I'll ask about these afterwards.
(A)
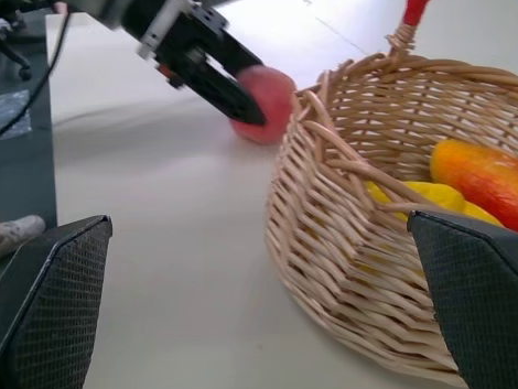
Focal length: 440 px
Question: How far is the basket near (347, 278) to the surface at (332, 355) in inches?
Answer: 1.9

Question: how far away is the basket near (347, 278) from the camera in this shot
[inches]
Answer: 8.1

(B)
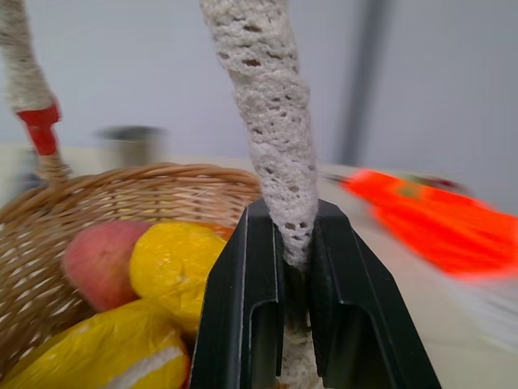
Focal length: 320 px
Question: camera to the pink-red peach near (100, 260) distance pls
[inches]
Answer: 7.3

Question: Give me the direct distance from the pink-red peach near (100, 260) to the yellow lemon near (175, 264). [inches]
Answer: 2.1

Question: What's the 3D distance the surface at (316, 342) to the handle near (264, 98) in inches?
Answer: 2.0

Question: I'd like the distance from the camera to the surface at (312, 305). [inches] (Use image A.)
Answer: 9.0

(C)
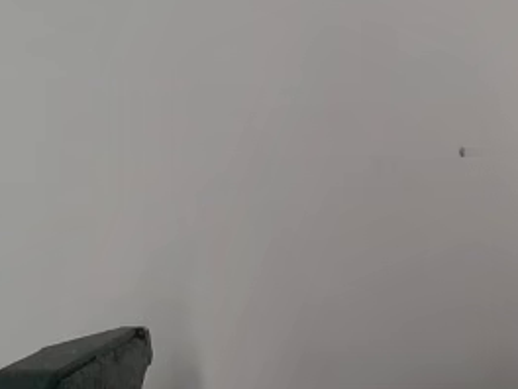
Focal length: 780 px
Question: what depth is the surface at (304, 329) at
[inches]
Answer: 4.9

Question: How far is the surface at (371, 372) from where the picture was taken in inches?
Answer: 4.6

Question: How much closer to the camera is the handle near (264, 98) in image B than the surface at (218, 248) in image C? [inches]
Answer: 2.8

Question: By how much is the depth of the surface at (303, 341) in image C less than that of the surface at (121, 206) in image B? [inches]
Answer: 5.4

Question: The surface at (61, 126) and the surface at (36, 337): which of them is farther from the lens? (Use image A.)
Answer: surface at (61, 126)

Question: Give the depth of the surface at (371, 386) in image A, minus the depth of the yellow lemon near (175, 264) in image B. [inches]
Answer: 1.8

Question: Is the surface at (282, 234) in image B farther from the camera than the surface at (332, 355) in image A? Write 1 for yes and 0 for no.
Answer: 0

